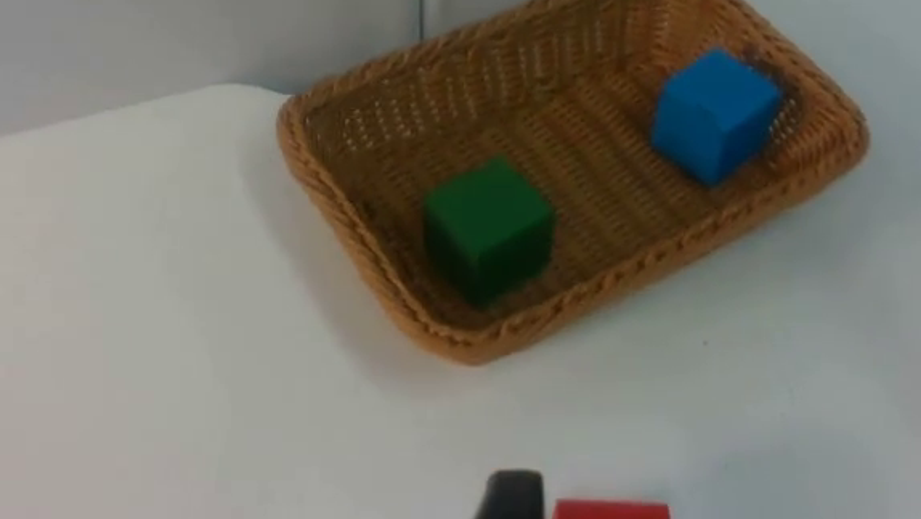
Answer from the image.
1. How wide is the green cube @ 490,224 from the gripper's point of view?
6.8 centimeters
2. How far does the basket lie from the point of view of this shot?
61.7 centimeters
